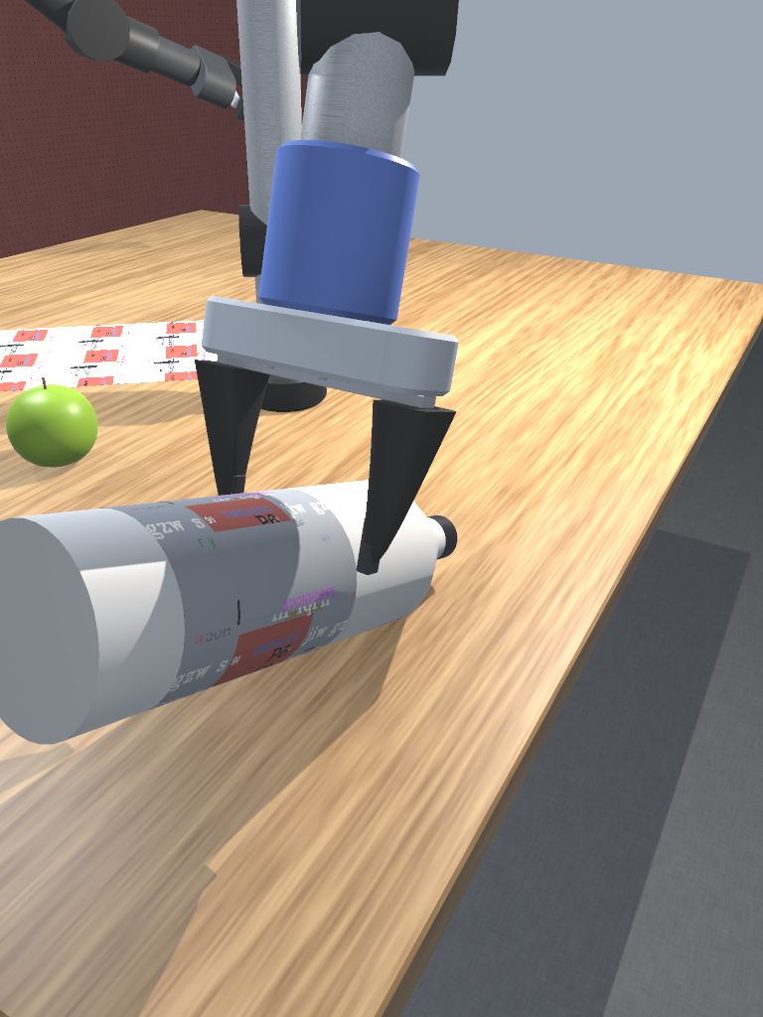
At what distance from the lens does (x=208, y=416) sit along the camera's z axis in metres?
0.46

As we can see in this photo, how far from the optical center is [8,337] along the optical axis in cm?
101.3

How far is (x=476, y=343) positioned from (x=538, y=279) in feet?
1.08

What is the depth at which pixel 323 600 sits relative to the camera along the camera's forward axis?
40.2 cm

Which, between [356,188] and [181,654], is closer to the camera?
[181,654]

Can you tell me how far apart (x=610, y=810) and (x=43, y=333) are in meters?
1.17

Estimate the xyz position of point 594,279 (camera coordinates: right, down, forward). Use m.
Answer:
(0.327, -0.351, 1.285)

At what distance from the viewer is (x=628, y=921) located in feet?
4.15

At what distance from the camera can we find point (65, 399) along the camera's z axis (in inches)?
27.11

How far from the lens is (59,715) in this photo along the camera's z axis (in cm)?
31.4

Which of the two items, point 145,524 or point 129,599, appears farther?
point 145,524

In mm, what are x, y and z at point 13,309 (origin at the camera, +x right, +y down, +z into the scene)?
(-489, -265, 1112)

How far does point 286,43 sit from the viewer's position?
2.192ft

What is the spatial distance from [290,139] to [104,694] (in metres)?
0.56

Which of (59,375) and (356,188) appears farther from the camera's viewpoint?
(59,375)

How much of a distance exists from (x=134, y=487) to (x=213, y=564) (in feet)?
1.21

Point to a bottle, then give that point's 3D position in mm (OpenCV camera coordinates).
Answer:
[189, 597], at (-76, 35, 332)

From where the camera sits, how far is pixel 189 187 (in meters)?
4.80
